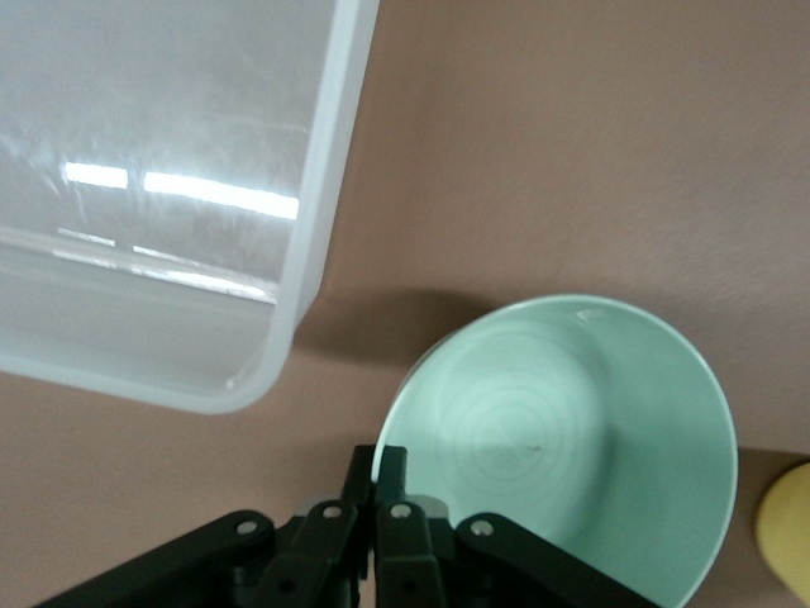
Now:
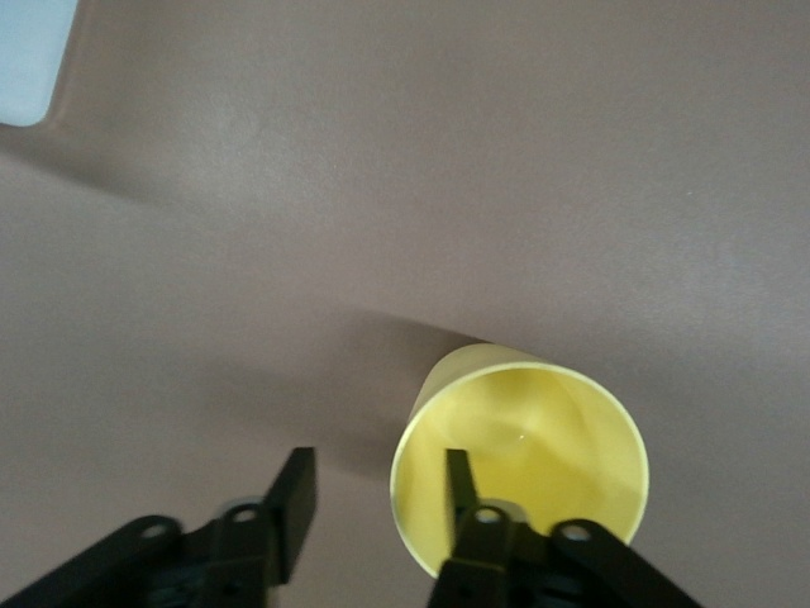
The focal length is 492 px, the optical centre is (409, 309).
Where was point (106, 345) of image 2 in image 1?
hidden
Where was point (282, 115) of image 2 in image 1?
[578, 258]
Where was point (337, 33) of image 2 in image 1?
[628, 163]
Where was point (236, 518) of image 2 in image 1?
on the gripper
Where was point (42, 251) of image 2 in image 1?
[323, 443]
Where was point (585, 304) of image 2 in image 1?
out of view
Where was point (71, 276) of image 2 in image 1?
hidden
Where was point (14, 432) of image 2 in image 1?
out of view
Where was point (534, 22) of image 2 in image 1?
out of view
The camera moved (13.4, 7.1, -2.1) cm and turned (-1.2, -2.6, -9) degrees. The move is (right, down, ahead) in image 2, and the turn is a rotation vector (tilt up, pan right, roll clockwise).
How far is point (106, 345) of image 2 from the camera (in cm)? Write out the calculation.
Same point in image 1: hidden, so can't triangulate
Estimated depth ≈ 22.7 cm
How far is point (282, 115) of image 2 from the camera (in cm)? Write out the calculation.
Same point in image 1: (578, 258)
Lens distortion: small
Corrected for the turn = (578, 258) rotated by (1.2, 2.6, 9) degrees = (611, 276)
Parallax in x = 611 − 282 = 329 px
Pixels from centre = 611 − 409 = 202 px
Depth = (focal length × move right − pixels from centre × move ahead) / parallax = (492 × 13.4 − 202 × (-2.1)) / 329 = (6592.8 − (-424.2)) / 329 = 7017 / 329 = 21.3 cm
